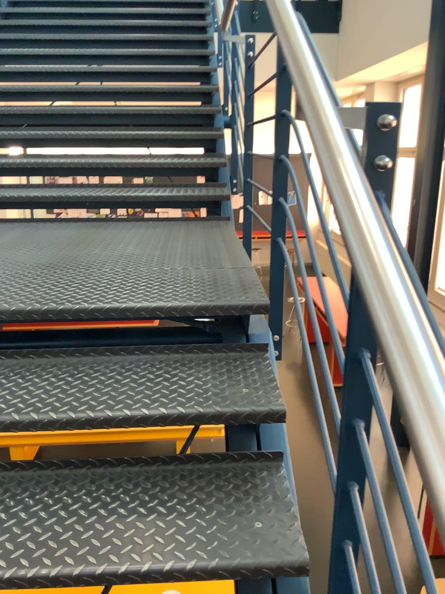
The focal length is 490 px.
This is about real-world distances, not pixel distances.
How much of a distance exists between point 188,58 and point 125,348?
3671mm

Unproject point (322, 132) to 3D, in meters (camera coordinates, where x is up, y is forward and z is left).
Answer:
(0.19, 0.58, -0.12)

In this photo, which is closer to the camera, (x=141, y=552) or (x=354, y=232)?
(x=354, y=232)

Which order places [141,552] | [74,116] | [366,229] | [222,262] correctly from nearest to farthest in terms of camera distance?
[366,229], [141,552], [222,262], [74,116]

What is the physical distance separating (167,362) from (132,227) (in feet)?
4.44

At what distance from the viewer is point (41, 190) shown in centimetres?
309

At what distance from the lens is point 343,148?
0.55 metres

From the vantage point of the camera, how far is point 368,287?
0.44 meters

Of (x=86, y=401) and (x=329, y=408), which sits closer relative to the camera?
(x=329, y=408)

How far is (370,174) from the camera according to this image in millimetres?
789

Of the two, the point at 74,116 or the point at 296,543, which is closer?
the point at 296,543

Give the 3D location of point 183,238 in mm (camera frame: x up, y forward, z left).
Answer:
(244, 2334, 183)

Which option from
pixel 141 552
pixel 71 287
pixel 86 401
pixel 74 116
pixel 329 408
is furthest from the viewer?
pixel 74 116

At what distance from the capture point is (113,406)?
3.92ft

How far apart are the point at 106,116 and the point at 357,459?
331 centimetres

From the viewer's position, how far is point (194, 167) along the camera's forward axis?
3.27m

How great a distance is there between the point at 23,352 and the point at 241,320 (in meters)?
0.68

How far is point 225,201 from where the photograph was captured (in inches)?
119

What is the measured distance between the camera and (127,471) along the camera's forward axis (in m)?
1.23

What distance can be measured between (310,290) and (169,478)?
58 centimetres

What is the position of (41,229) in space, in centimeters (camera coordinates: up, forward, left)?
(32, 262, 96)

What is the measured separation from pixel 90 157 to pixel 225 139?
36.1 inches

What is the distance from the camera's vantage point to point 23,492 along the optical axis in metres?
1.14
